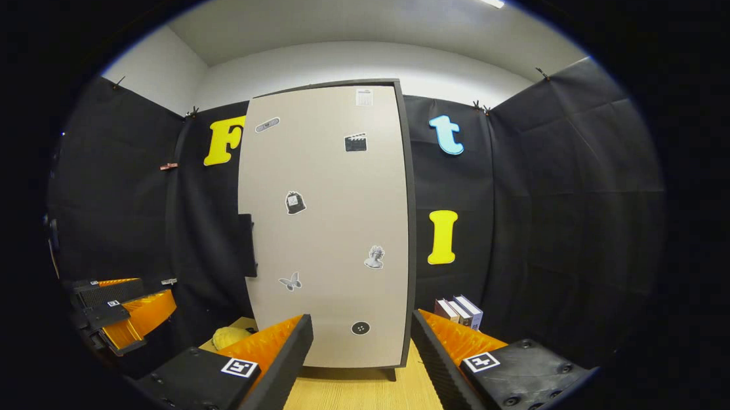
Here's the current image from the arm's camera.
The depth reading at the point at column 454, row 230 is 0.911 m.
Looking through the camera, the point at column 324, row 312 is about 0.392 m away.
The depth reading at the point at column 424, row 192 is 0.907 m.
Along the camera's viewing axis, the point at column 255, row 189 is 0.420 m out.
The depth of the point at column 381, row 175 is 0.414 m.
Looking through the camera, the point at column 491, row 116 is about 0.946 m away.
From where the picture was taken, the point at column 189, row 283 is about 0.727 m away.
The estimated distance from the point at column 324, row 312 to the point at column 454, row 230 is 0.735 m.
